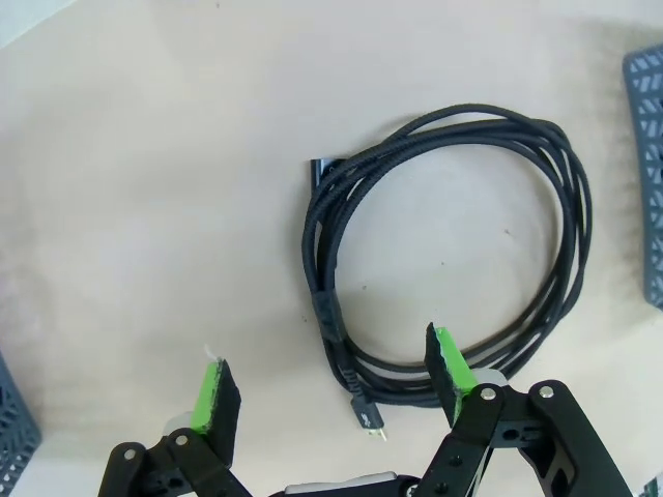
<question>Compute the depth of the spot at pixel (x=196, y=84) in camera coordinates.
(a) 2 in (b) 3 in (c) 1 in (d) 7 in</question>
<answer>d</answer>
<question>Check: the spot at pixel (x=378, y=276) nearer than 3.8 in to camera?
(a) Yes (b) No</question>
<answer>b</answer>
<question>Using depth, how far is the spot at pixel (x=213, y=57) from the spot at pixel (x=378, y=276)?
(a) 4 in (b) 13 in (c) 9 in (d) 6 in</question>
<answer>d</answer>
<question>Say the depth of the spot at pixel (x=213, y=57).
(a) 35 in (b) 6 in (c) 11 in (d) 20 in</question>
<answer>b</answer>
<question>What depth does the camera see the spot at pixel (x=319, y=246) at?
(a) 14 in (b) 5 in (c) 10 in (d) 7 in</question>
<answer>d</answer>
